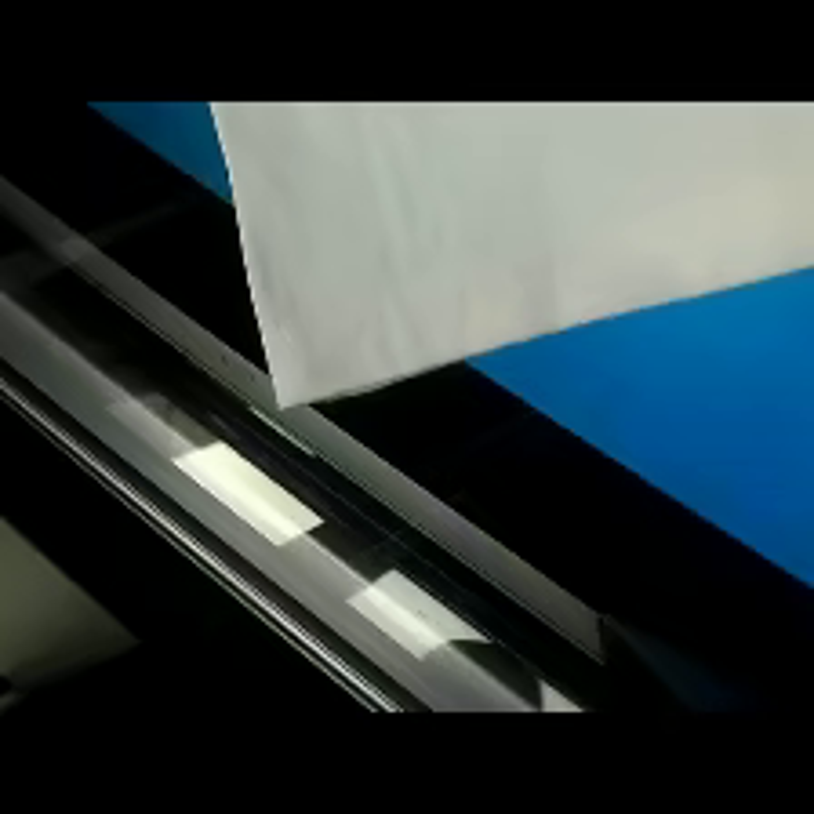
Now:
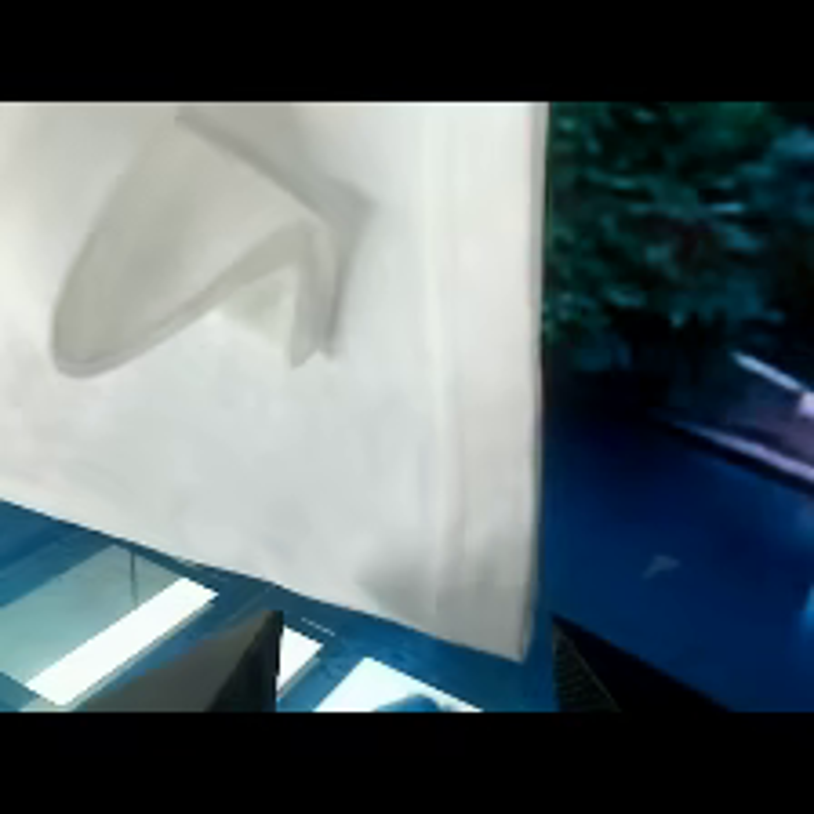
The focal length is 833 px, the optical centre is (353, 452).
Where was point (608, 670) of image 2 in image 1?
on the gripper
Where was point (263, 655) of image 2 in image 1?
on the gripper
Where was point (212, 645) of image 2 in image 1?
on the gripper
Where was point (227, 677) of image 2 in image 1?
on the gripper
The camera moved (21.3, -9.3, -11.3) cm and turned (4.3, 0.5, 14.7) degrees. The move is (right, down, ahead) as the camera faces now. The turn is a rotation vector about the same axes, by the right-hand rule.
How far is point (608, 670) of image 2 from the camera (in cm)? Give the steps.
Same point in image 1: it moves with the camera, so can't triangulate
Depth: about 13.5 cm
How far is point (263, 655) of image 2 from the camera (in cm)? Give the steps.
Same point in image 1: it moves with the camera, so can't triangulate
Depth: about 14.4 cm
